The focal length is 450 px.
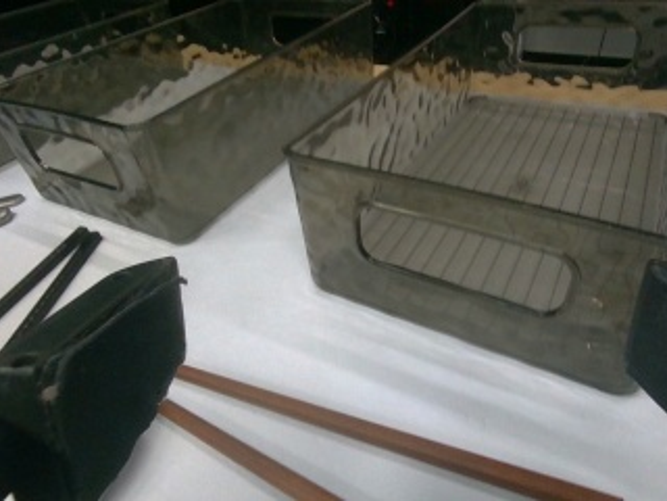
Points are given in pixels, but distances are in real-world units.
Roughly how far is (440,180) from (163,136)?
0.545ft

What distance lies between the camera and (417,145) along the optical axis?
0.308 metres

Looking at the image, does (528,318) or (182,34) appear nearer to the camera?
(528,318)

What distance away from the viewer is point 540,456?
0.507ft

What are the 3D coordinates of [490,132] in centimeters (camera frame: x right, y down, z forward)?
(11.8, -8.8, 33.2)

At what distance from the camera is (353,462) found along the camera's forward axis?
0.534 ft

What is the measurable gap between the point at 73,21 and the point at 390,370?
1.893 feet

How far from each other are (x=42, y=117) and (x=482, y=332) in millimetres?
262

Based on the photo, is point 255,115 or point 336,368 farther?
point 255,115

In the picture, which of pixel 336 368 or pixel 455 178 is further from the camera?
pixel 455 178

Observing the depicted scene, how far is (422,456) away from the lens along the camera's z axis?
0.524 ft

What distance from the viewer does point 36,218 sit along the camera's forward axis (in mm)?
319

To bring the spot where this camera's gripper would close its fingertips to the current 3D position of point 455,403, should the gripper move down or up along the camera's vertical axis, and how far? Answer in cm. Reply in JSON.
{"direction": "down", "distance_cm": 5.3}

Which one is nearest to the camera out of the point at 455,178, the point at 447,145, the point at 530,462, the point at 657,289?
the point at 657,289

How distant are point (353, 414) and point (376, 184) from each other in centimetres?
8.9

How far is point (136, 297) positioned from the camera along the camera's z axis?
7.3 cm

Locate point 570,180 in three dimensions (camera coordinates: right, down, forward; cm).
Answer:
(14.8, -4.4, 27.5)

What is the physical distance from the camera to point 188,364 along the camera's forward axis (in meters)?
0.207

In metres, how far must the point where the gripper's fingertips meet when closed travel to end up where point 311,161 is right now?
0.082

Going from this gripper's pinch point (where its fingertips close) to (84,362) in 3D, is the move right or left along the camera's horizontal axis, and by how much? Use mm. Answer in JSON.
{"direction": "left", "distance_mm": 47}

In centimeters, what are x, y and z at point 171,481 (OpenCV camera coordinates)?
(-5.8, 8.4, 16.7)

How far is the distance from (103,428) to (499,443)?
0.140 m

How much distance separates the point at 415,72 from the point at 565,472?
22.5cm

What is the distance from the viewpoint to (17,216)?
323mm

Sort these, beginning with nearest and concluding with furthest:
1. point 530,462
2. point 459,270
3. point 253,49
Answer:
1. point 530,462
2. point 459,270
3. point 253,49

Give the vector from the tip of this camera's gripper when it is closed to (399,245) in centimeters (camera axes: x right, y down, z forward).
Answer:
(2.1, -0.9, 13.5)

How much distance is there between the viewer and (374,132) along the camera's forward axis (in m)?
0.250
